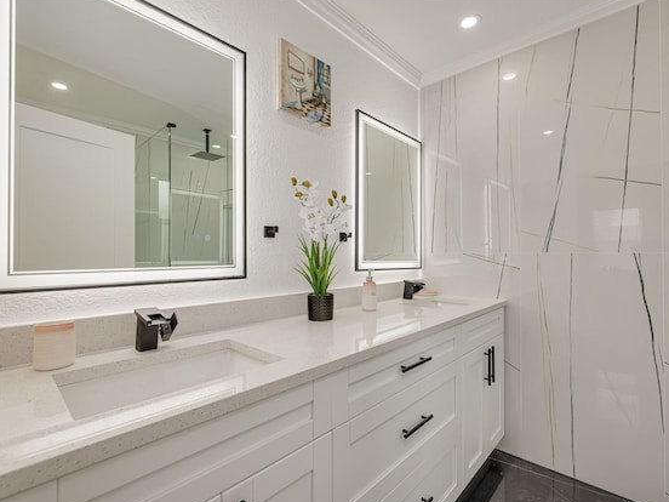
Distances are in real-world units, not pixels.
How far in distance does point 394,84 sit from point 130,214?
1.89 metres

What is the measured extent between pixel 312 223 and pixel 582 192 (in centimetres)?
149

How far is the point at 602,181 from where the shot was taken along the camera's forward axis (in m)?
1.73

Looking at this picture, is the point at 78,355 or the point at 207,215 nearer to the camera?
the point at 78,355

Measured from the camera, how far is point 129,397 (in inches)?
37.5

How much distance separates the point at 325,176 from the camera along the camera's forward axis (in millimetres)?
1829

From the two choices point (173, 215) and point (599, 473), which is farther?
point (599, 473)

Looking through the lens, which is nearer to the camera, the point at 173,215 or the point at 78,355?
the point at 78,355

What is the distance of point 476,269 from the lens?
2178mm

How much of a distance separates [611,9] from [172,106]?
222 cm

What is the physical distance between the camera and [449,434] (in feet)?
4.73

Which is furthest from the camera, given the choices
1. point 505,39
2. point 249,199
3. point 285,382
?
point 505,39

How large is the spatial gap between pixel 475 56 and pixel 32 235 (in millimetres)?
2475

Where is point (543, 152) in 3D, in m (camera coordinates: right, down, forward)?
(1.22, -0.57, 1.92)

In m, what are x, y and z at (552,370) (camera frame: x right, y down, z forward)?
(1.24, 0.68, 1.87)

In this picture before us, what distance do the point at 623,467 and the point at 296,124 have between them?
7.76ft

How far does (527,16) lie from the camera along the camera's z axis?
6.02ft

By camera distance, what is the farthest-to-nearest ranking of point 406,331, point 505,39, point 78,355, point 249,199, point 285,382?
point 505,39
point 249,199
point 406,331
point 78,355
point 285,382

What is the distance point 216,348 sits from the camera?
1.13 meters

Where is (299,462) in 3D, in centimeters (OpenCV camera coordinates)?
(-8, 52, 83)

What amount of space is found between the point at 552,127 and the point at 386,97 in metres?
1.02

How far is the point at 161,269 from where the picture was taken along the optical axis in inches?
47.9

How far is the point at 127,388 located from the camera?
3.14 feet
